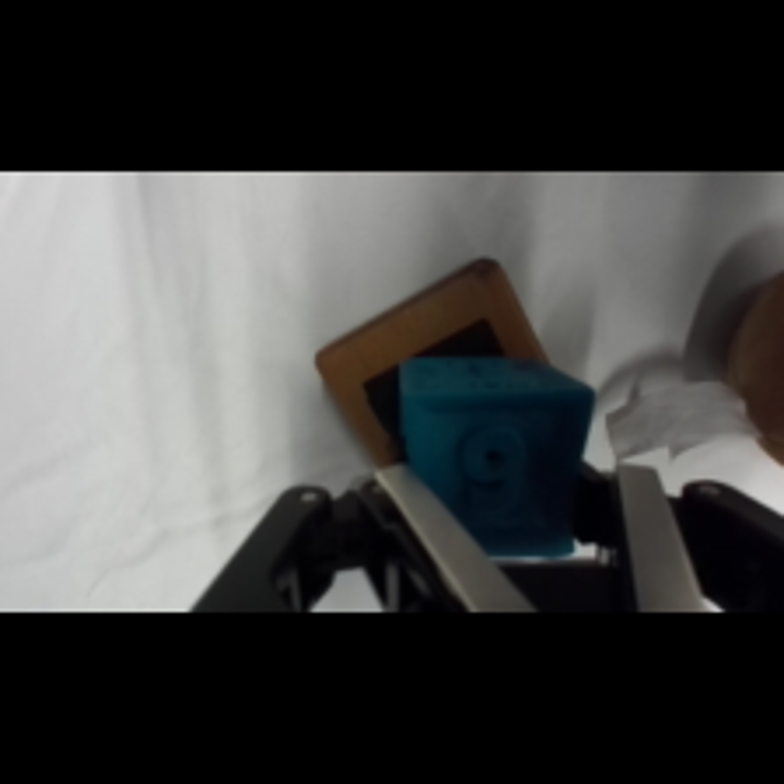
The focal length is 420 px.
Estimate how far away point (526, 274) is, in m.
0.205
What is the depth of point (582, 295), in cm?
20.6
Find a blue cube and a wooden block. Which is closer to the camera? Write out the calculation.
Blue cube: pixel (498, 442), depth: about 12.4 cm
Wooden block: pixel (481, 292), depth: about 17.1 cm
Depths: 12.4 < 17.1
Closer to the camera: blue cube
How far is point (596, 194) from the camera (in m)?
0.196
